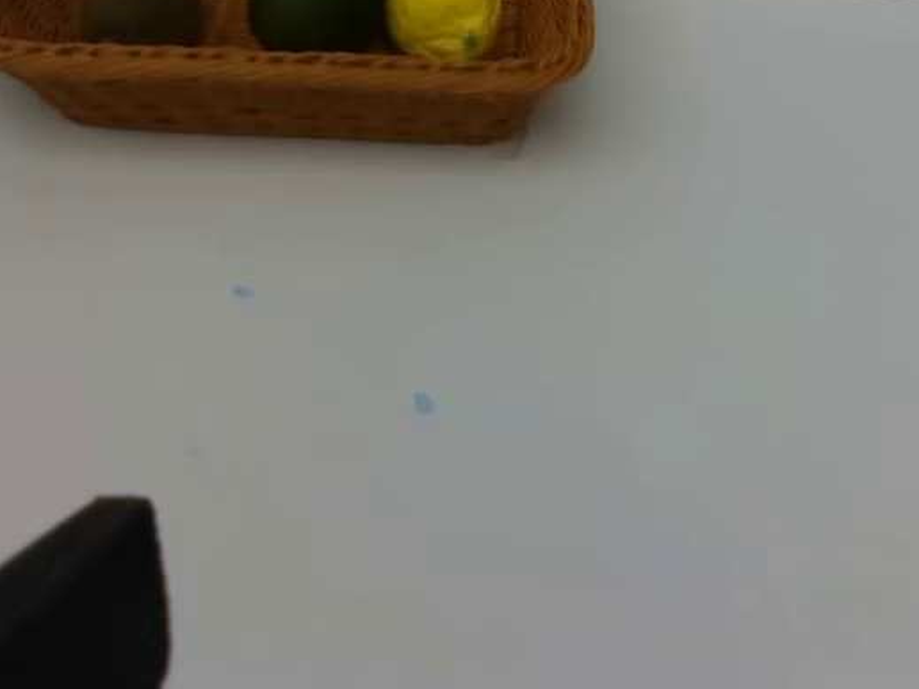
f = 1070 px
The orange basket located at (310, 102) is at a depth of 0.522 m.
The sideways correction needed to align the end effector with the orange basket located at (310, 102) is 0.113 m left.
